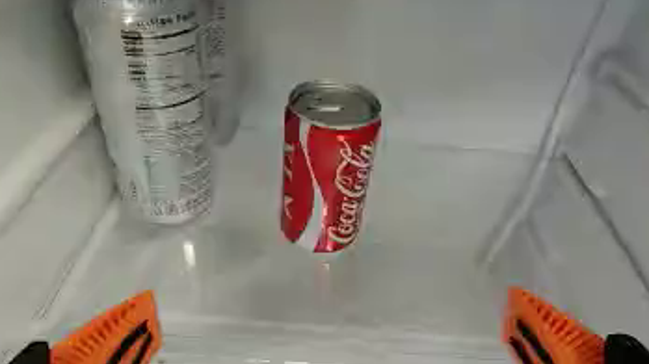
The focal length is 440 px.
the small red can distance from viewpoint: 25.5cm
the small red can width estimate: 5.2cm
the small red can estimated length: 11.2cm
